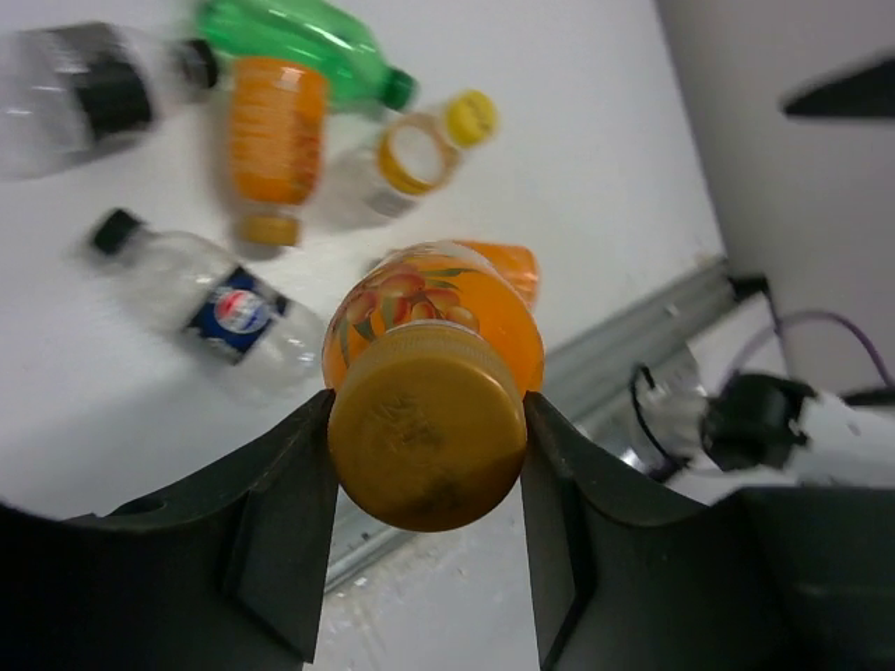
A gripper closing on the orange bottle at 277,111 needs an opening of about 5.5 centimetres.
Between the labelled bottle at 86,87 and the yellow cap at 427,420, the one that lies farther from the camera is the labelled bottle.
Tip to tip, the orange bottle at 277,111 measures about 11.2 centimetres.
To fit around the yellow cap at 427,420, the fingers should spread 4.0 centimetres.
